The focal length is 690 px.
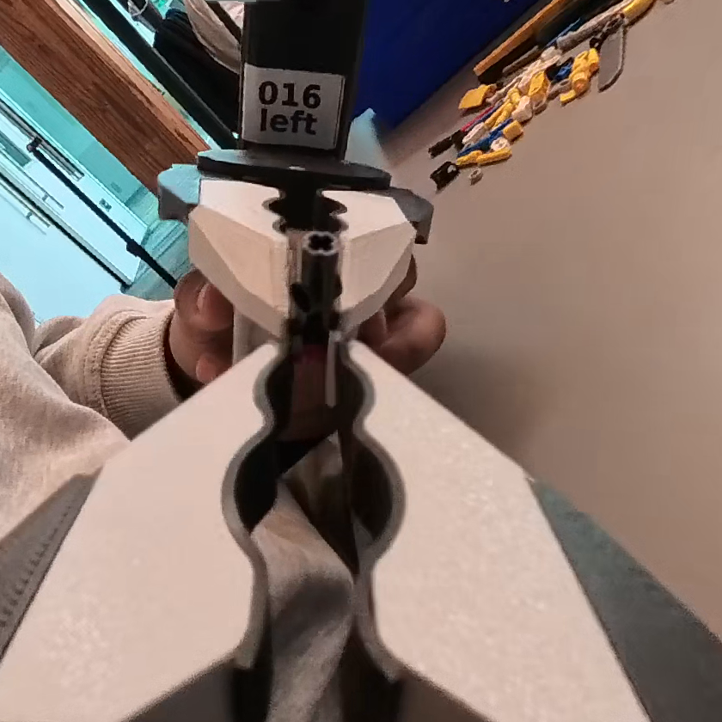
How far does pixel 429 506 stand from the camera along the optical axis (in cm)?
8.9

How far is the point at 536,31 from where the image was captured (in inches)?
17.17

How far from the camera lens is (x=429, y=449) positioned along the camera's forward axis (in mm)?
100

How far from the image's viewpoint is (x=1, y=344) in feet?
0.970

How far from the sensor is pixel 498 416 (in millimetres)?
233

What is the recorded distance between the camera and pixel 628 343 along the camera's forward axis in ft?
0.712

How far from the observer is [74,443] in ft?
0.942
